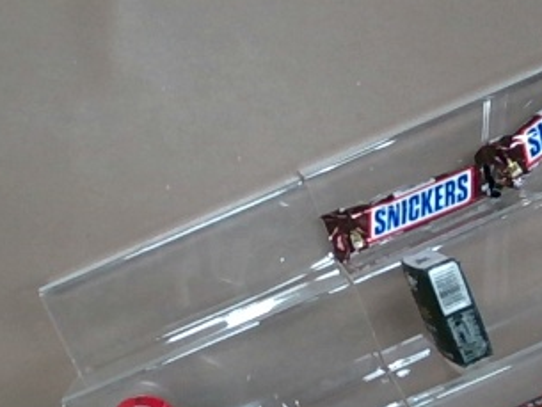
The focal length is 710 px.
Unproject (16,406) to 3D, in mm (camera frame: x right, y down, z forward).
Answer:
(-210, 167, 574)

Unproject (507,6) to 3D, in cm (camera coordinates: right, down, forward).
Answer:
(18.9, -15.7, 58.3)

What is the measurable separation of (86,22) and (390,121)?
251mm

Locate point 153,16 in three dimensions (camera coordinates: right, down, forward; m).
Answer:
(-0.091, -0.145, 0.574)

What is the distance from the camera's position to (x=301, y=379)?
58.1 cm

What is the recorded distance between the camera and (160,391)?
572 mm

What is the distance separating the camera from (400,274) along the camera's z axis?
57.5cm

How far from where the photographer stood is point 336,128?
57.9 cm

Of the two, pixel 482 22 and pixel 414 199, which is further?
pixel 482 22

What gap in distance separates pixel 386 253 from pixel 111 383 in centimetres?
23.6

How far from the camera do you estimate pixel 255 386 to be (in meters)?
0.58

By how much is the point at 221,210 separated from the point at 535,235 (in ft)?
0.86

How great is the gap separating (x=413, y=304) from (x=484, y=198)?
114 millimetres

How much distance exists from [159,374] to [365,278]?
186 mm

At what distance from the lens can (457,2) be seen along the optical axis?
58.1 centimetres

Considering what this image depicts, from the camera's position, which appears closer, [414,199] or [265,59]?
[414,199]

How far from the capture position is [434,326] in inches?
18.52

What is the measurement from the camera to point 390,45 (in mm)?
579

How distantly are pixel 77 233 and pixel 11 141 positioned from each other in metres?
0.09

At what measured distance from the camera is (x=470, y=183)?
0.52m

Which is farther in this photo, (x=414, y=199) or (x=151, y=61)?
(x=151, y=61)
